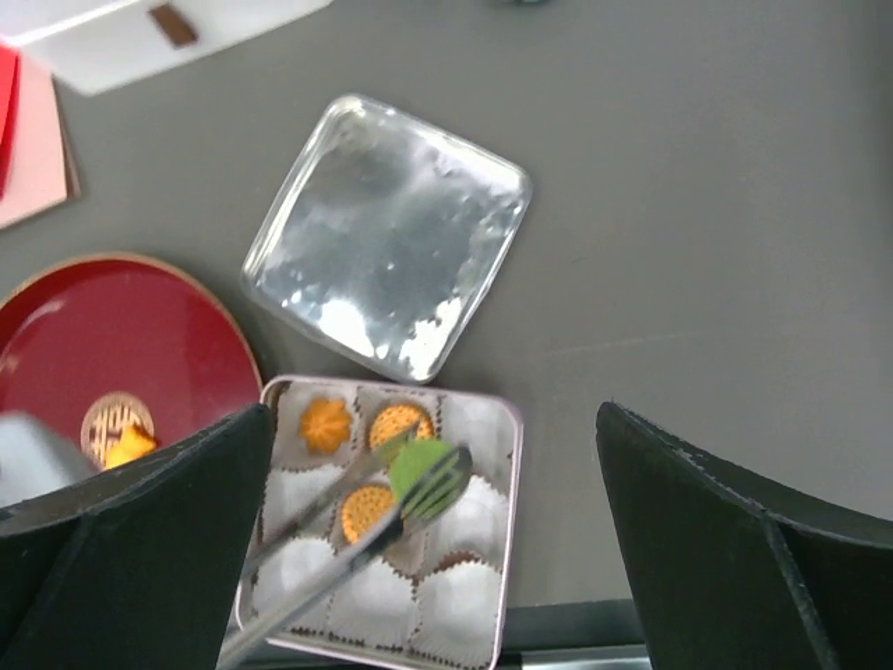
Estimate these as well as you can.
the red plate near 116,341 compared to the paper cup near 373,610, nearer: The paper cup.
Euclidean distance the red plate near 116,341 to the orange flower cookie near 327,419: 8 in.
